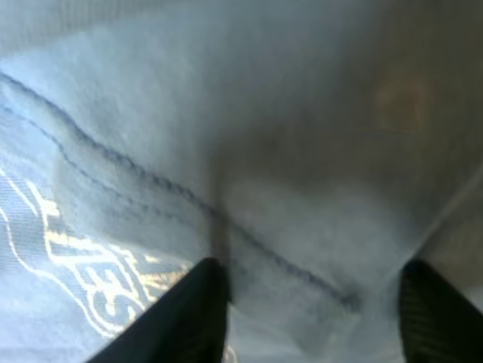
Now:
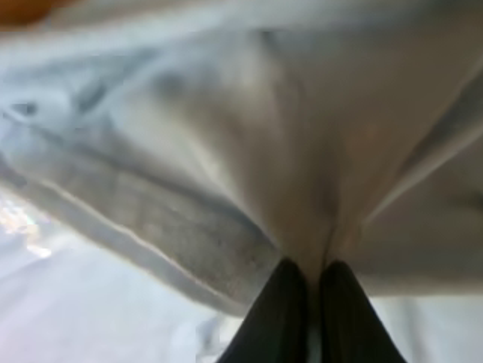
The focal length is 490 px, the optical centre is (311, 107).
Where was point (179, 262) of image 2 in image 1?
out of view
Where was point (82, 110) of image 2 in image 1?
out of view
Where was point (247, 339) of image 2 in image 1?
on the gripper
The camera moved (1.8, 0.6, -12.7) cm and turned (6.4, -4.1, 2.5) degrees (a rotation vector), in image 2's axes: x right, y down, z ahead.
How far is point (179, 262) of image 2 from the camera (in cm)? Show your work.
Same point in image 1: out of view, so can't triangulate
Estimated depth ~ 20.2 cm
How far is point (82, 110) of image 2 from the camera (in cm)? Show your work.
Same point in image 1: out of view, so can't triangulate
Estimated depth ~ 20.6 cm
